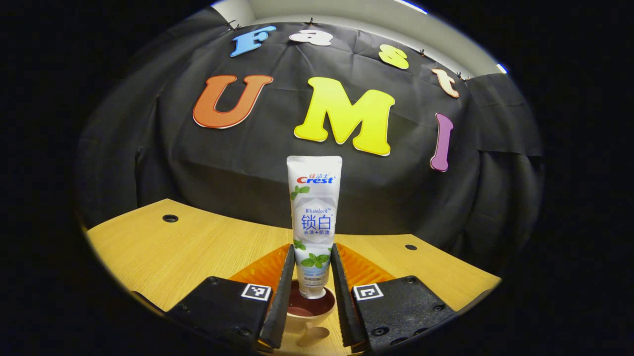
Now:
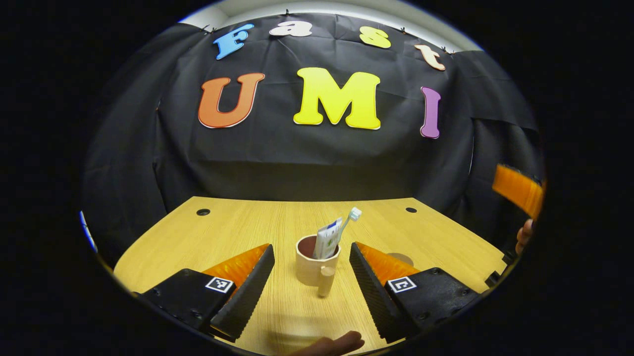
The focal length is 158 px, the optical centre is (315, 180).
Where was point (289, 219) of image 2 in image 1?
[268, 247]
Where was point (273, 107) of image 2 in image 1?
[274, 114]
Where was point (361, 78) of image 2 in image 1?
[375, 96]
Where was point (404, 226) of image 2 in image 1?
[403, 263]
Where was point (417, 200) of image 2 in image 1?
[417, 236]
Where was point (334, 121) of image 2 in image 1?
[339, 141]
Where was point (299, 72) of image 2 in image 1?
[310, 81]
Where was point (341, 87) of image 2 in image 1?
[352, 103]
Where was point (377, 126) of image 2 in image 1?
[386, 153]
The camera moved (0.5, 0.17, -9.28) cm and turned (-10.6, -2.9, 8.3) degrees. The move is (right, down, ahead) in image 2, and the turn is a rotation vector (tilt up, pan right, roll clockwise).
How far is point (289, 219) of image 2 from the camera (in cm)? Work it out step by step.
Match in image 1: (268, 247)
Lens distortion: too large to triangulate
Depth ≈ 49.2 cm
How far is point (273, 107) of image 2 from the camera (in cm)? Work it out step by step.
Match in image 1: (274, 114)
Lens distortion: too large to triangulate
Depth ≈ 50.9 cm
